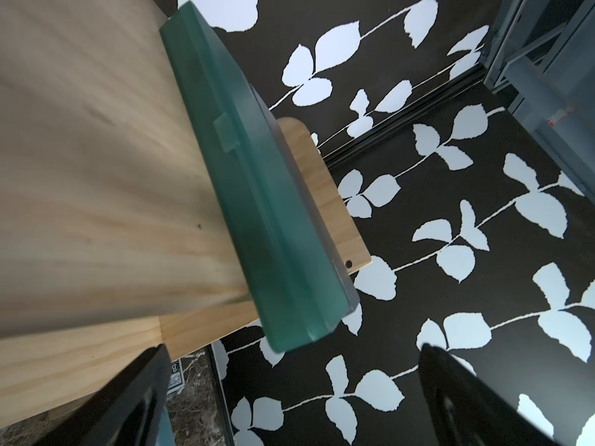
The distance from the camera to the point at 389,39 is 463 millimetres.
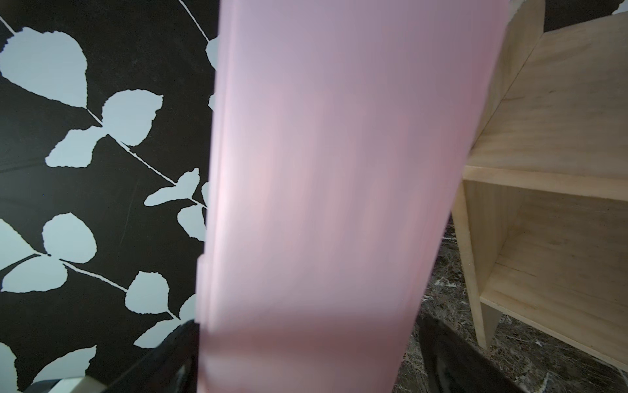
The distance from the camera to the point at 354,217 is 72 millimetres.
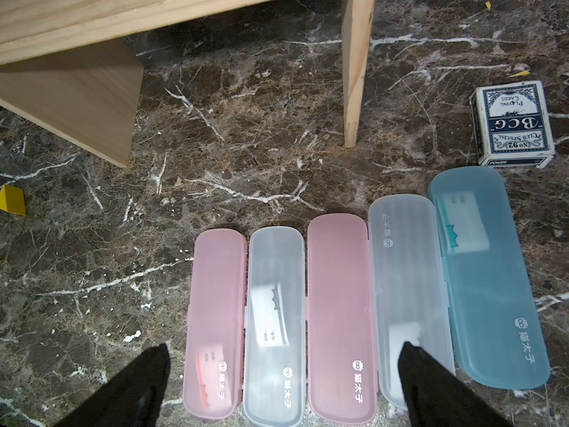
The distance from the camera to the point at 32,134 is 495 millimetres.
